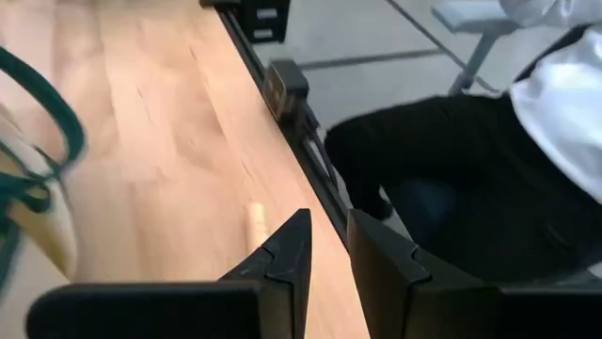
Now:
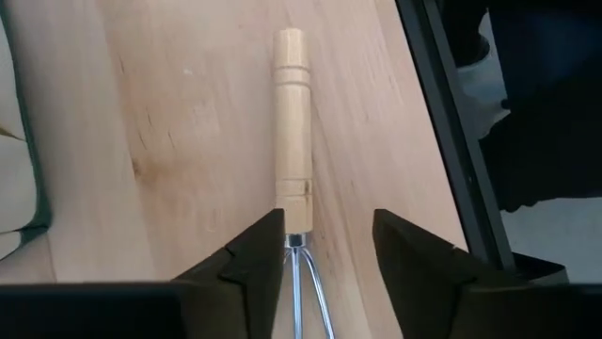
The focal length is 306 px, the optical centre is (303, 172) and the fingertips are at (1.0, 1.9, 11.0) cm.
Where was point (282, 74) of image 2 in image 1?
[252, 228]
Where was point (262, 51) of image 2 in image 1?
[236, 215]
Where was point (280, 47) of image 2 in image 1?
[251, 214]
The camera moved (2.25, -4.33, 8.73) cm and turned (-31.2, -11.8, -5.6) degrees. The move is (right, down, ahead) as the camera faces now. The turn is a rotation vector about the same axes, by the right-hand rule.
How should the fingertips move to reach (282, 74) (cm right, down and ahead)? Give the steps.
Match in image 1: (252, 228)
Lens distortion: small
Corrected for the turn = (252, 228) rotated by (31.2, 11.8, 5.6) degrees = (319, 53)
Disparity in x = 319 - 282 = 37 px
Pixels from centre = 319 - 303 = 16 px
Depth = (focal length * move right - pixels from centre * move ahead) / disparity = (306 * 2.25 - 16 * 8.73) / 37 = (688.5 - 139.68) / 37 = 548.82 / 37 = 14.8 cm
Right of the camera = (x - centre x) * depth / focal length = (282 - 303) * 14.8 / 306 = -1.0 cm
Down from the camera = (y - centre y) * depth / focal length = (74 - 172) * 14.8 / 306 = -4.7 cm
Offset = (right, down, depth) - fingertips = (-1.0, -4.7, 14.8) - (1.0, 1.9, 11.0) = (-2.0, -6.6, 3.8) cm
If I closed now, would that point be between the fingertips? no
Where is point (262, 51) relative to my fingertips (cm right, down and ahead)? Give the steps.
Match in image 1: (236, 215)
Lens distortion: small
Corrected for the turn = (236, 215) rotated by (31.2, 11.8, 5.6) degrees = (303, 37)
Disparity in x = 303 - 262 = 41 px
Pixels from centre = 303 - 303 = 0 px
Depth = (focal length * move right - pixels from centre * move ahead) / disparity = (306 * 2.25 - 0 * 8.73) / 41 = (688.5 - 0) / 41 = 688.5 / 41 = 16.8 cm
Right of the camera = (x - centre x) * depth / focal length = (262 - 303) * 16.8 / 306 = -2.3 cm
Down from the camera = (y - centre y) * depth / focal length = (51 - 172) * 16.8 / 306 = -6.6 cm
Offset = (right, down, depth) - fingertips = (-2.3, -6.6, 16.8) - (1.0, 1.9, 11.0) = (-3.3, -8.5, 5.8) cm
If I closed now, would that point be between the fingertips? no
